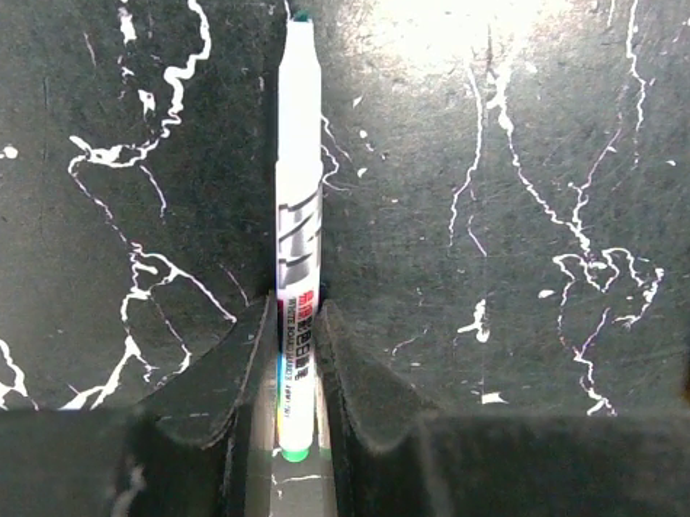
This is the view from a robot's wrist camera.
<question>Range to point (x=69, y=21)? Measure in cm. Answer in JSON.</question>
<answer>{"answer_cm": 10.0}</answer>
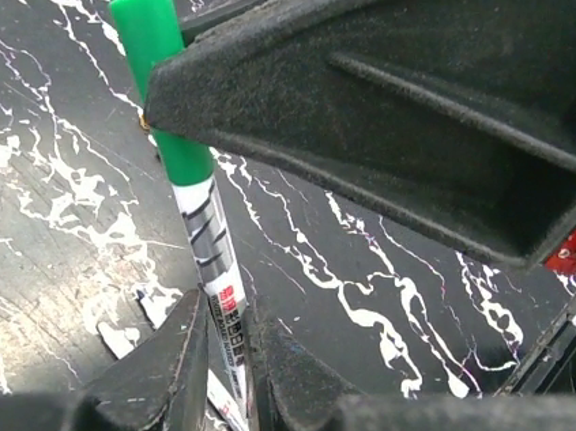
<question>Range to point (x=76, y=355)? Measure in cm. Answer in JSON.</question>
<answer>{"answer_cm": 27.3}</answer>
